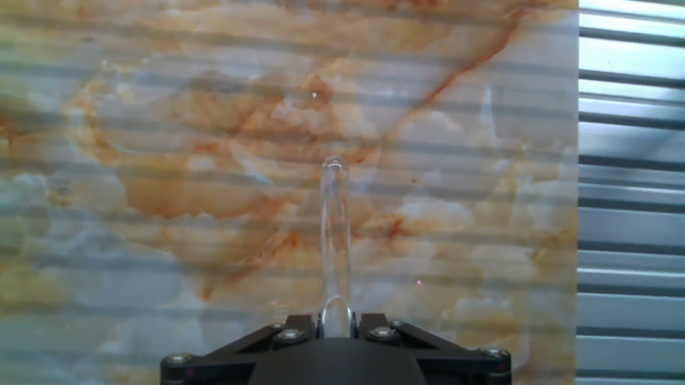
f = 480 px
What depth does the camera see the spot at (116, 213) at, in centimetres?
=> 41.3
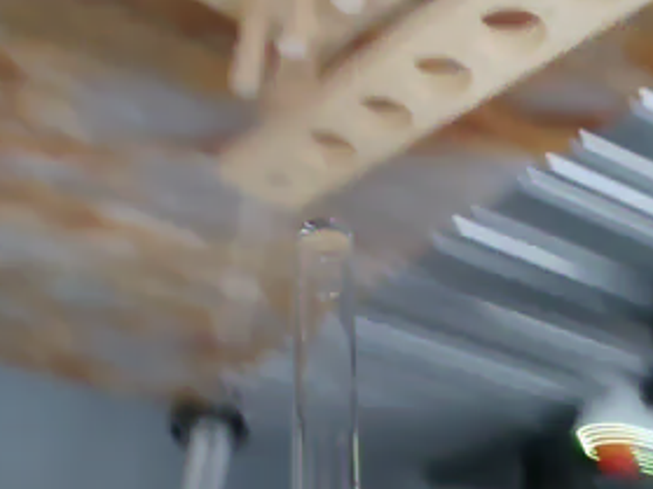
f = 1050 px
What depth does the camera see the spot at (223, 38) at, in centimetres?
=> 45.0
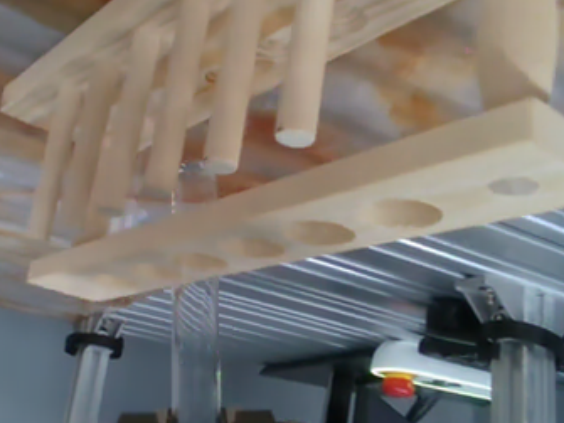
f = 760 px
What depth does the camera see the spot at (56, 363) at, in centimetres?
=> 100.9
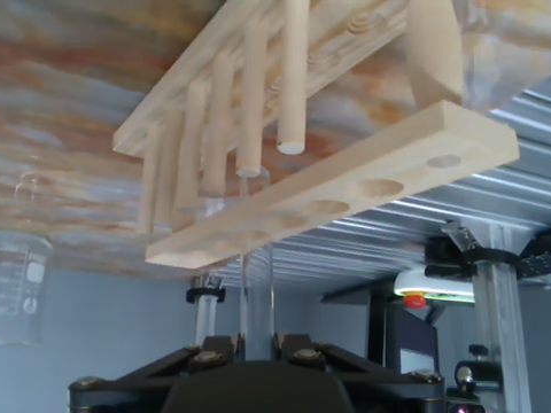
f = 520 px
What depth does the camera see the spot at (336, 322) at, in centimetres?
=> 117.1
